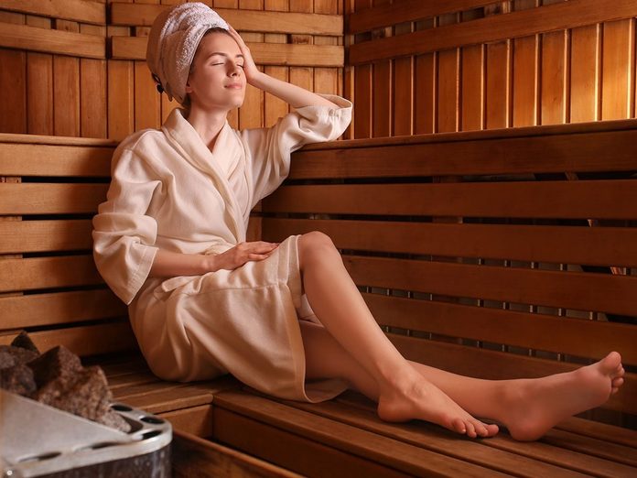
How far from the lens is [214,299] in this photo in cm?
190

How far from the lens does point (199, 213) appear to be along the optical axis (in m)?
2.11

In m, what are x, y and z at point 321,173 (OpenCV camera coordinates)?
(0.01, -0.19, 2.35)

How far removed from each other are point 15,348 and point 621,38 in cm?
210

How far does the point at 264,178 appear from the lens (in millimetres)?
2369

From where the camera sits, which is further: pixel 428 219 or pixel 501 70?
pixel 501 70

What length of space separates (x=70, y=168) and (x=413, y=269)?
996mm

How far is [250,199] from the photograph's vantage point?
232cm

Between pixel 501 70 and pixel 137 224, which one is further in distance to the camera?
pixel 501 70

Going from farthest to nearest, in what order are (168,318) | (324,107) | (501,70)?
1. (501,70)
2. (324,107)
3. (168,318)

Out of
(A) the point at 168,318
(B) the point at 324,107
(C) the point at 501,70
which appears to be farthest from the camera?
(C) the point at 501,70

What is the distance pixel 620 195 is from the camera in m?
1.70

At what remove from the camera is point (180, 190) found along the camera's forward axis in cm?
210

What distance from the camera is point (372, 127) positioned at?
10.8ft

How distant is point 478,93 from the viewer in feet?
9.69

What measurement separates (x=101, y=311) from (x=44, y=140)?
0.51 m

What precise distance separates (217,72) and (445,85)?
1.16 meters

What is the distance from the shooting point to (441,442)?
5.05 feet

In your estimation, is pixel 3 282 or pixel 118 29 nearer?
pixel 3 282

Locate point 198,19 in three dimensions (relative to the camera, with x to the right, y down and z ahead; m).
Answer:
(-0.33, -0.60, 2.18)

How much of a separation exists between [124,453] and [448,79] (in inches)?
88.9

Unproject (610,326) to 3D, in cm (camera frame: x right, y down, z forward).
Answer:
(63, 19, 172)

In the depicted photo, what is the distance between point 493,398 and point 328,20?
2.08 meters
